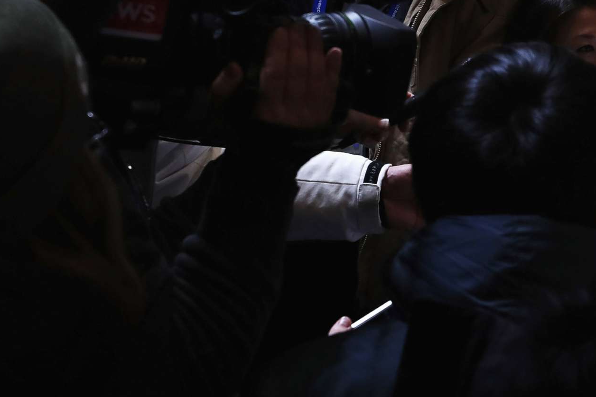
> For a two-finger grasp, how wide is the camera lens at (369, 57), in metres?
0.10
> What's the z-distance of the camera lens at (369, 57) from the camera, in metres?
1.55
